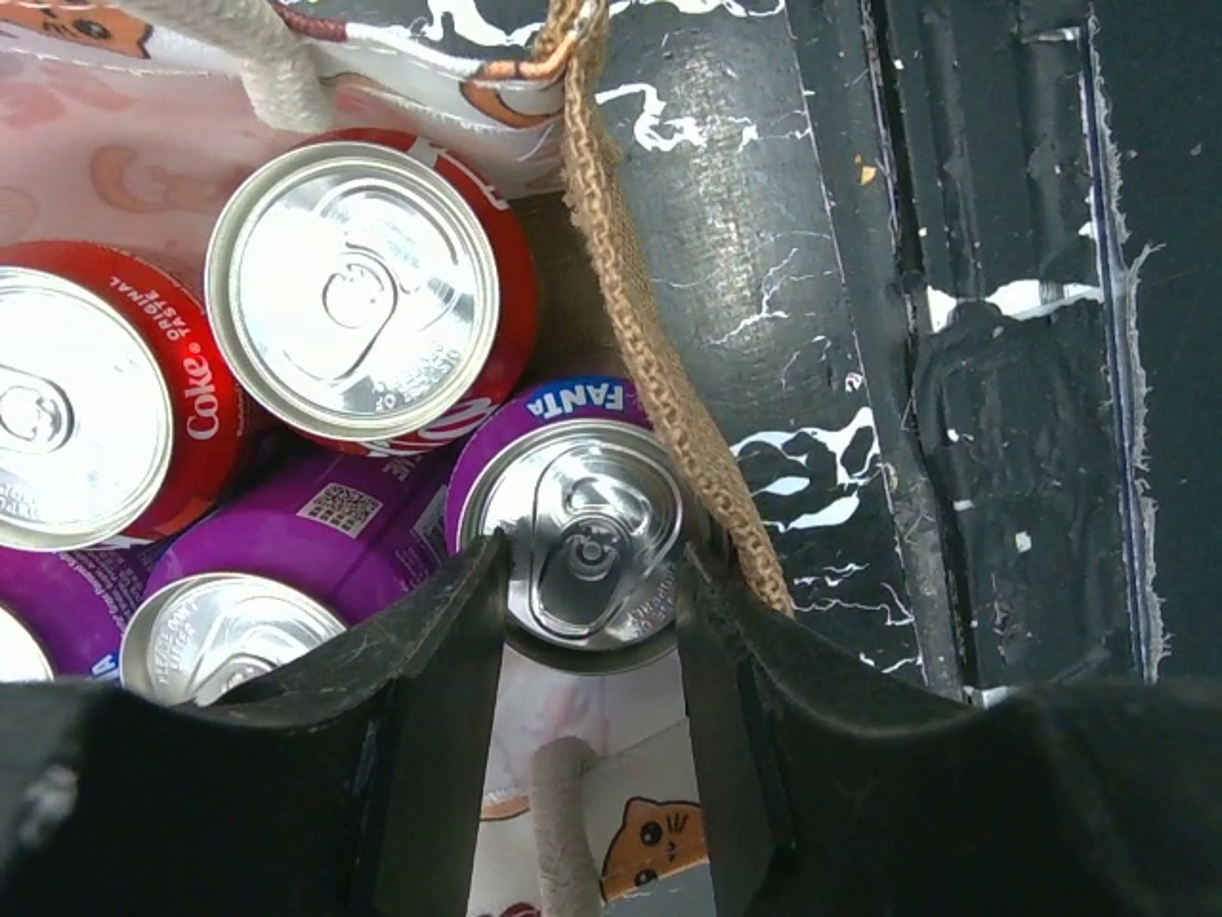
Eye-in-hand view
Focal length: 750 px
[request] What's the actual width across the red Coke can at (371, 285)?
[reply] 6.0 centimeters
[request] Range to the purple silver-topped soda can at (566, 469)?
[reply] 14.4 centimeters
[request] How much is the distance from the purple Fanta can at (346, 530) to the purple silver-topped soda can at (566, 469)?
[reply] 4.9 centimeters
